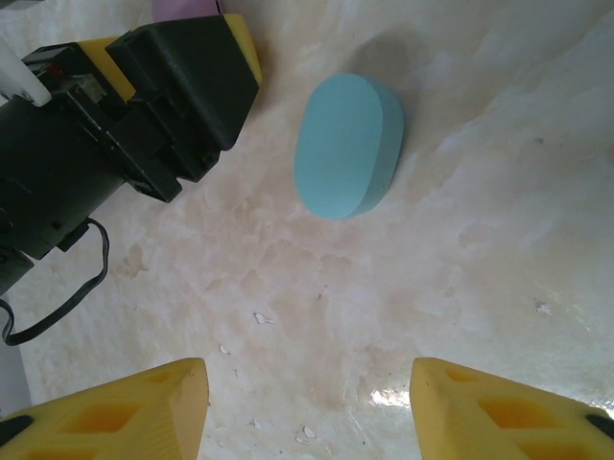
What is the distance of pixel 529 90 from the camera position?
0.13m

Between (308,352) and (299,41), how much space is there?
0.540 feet

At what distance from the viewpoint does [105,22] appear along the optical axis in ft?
1.01

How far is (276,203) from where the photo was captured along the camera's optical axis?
0.21 meters

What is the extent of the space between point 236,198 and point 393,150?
4.50 inches

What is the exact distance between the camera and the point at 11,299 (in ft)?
2.16

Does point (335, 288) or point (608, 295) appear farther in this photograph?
point (335, 288)

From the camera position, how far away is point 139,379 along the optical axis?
0.08 m

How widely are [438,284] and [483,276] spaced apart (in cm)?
1.8

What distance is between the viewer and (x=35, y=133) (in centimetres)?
14.8

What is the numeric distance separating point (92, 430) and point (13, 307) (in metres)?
0.75

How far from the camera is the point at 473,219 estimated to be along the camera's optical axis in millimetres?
147

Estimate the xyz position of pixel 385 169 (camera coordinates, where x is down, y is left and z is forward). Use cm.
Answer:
(-2.6, -3.1, 15.1)

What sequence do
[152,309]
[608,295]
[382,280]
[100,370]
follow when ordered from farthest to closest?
[100,370]
[152,309]
[382,280]
[608,295]

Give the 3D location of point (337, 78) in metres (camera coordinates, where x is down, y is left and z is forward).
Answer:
(-0.062, -0.012, 0.148)

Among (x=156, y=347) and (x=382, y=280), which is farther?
(x=156, y=347)

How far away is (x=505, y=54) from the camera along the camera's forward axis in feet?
0.43

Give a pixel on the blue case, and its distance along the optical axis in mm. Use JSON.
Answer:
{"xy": [345, 144], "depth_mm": 149}
